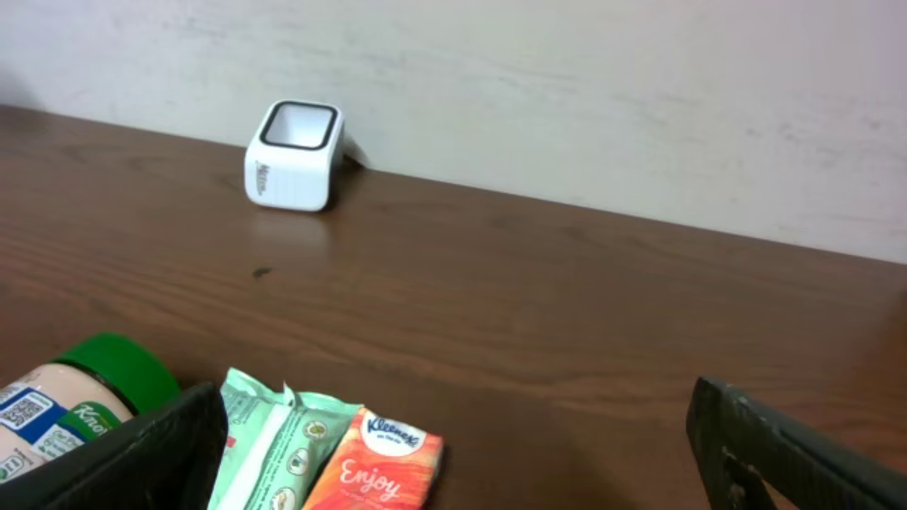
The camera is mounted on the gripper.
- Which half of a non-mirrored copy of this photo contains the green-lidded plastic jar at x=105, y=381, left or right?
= left
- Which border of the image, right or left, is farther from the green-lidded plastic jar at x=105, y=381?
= right
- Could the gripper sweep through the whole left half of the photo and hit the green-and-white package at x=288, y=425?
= yes
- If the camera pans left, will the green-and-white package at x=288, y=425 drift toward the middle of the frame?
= yes
